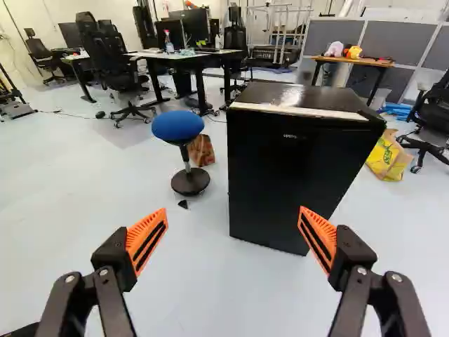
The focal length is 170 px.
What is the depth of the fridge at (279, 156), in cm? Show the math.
Real size ≈ 50.6 cm
Opposite edges: (227, 124), (344, 195)
Size in pixels = √((344 − 227)² + (195 − 124)²) = 137 px
Depth = focal length × real size / size in pixels = 170 × 50.6 / 137 = 62.8 cm
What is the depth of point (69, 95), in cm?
374.5
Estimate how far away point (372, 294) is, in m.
0.101
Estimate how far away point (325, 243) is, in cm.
12.8
